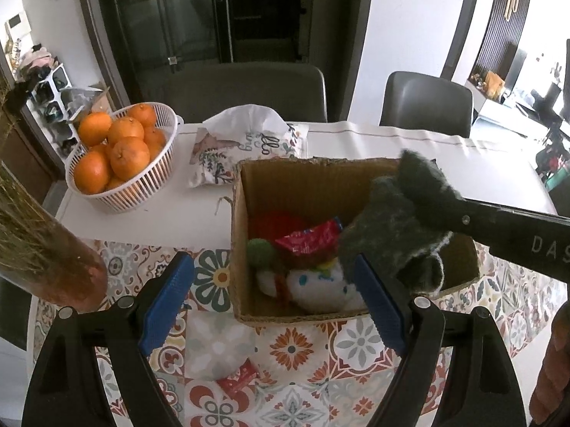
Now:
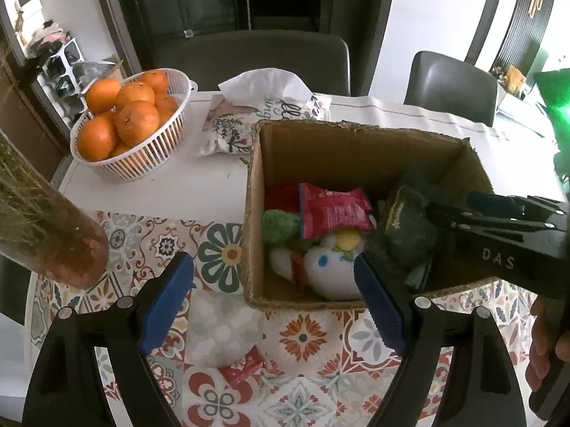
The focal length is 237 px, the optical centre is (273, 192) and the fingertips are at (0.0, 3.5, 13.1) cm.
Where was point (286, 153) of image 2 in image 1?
[265, 187]
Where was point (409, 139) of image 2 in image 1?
[377, 167]
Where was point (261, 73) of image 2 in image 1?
[242, 109]
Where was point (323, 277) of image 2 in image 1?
[305, 293]
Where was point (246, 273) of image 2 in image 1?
[235, 293]
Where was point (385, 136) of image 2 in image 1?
[353, 167]
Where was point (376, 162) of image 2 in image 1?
[346, 190]
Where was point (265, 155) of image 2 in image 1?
[246, 190]
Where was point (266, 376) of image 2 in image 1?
[260, 385]
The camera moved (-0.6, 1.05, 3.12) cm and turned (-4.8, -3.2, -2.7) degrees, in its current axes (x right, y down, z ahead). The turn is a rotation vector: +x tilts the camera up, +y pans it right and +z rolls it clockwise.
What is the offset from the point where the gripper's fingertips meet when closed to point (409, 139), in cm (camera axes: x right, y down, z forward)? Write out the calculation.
Match in image 1: (377, 167)
Lens distortion: too large to triangulate
Estimated depth: about 19.5 cm
Right of the camera: about 13.0 cm
Down from the camera: about -5.1 cm
From the fingertips = (right, down, depth) - fingertips = (13.0, -5.1, 19.5) - (0.0, 3.5, 13.1) = (13.0, -8.6, 6.4) cm
Between the fingers? no
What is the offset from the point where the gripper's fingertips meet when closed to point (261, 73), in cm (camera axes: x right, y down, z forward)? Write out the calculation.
Match in image 1: (242, 109)
Lens distortion: too large to triangulate
Estimated depth: about 29.8 cm
Right of the camera: about -1.7 cm
Down from the camera: about -16.5 cm
From the fingertips = (right, down, depth) - fingertips = (-1.7, -16.5, 29.8) - (0.0, 3.5, 13.1) = (-1.7, -20.0, 16.7) cm
Between the fingers? no
